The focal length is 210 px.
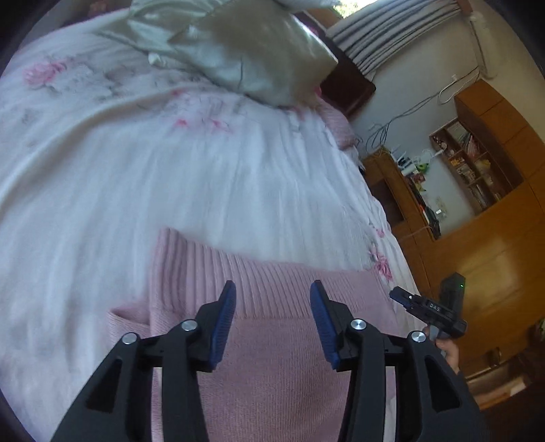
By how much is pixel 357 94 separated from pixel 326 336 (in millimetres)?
1840

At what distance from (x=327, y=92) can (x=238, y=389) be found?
1735 mm

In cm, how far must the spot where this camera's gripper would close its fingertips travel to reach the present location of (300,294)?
11.1

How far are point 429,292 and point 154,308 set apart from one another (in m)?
1.931

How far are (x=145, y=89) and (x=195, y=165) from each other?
0.182 m

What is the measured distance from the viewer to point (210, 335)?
73 mm

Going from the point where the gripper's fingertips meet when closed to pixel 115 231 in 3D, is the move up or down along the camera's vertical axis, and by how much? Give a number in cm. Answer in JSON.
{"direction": "up", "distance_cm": 3.4}

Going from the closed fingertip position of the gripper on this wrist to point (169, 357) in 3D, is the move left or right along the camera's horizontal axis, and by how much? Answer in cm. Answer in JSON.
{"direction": "left", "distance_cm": 3.4}

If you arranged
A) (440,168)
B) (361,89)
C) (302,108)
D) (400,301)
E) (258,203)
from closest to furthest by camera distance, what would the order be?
(258,203), (400,301), (302,108), (361,89), (440,168)

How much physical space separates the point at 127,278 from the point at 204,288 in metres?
0.069

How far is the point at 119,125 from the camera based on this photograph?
17.9cm

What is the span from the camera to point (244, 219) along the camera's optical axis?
253 mm

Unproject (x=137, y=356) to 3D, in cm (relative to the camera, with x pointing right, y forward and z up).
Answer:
(-5.0, 5.5, -4.7)

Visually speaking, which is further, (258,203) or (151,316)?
(258,203)

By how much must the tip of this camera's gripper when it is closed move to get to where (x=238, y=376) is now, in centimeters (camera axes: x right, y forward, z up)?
(-2.8, 1.3, -8.9)

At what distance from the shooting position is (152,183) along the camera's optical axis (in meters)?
0.190

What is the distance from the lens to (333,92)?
4.319 ft

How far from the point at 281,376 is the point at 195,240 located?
16.0 cm

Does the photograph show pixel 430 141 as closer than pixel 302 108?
No

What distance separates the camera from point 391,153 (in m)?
2.023

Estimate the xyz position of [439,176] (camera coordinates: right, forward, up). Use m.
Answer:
(2.065, 1.896, 0.669)

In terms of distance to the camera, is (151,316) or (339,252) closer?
(151,316)

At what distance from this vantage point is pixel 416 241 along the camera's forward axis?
1.559 meters

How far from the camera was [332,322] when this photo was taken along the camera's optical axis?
8.1 centimetres

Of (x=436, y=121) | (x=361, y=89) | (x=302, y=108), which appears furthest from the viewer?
(x=436, y=121)

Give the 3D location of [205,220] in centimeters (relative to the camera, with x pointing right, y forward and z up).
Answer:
(-7.2, 21.7, 1.0)

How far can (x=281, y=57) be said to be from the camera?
433mm
